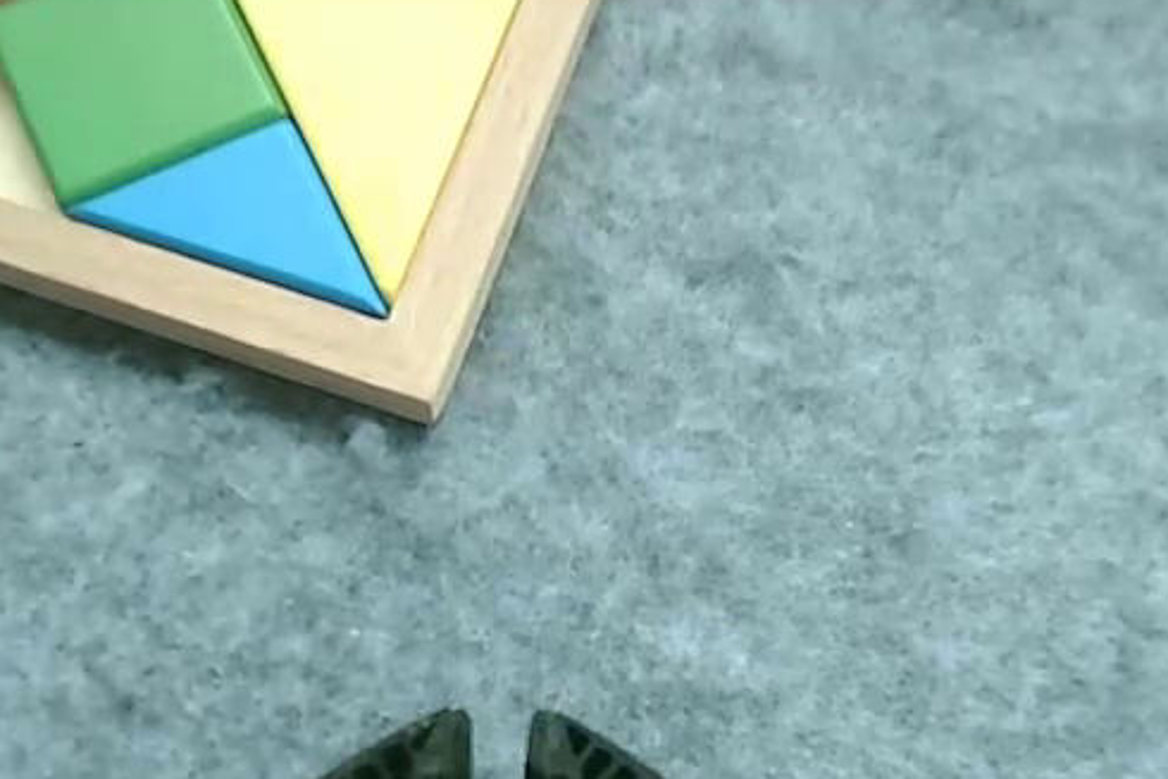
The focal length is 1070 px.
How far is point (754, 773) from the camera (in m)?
0.143
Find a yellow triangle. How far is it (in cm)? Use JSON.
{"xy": [377, 51], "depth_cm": 15.8}
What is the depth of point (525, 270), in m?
0.160
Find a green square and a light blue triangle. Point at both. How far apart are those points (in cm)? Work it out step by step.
Green square: pixel (134, 67), depth ≈ 15.4 cm
Light blue triangle: pixel (244, 206), depth ≈ 15.0 cm
Difference in the image plane ≈ 2.7 cm
Depth difference = 15.4 - 15.0 = 0.4 cm
Straight-line distance = √(difference in the image plane² + depth difference²) = √(2.7² + 0.4²) = 2.7 cm
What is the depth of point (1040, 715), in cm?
14.7
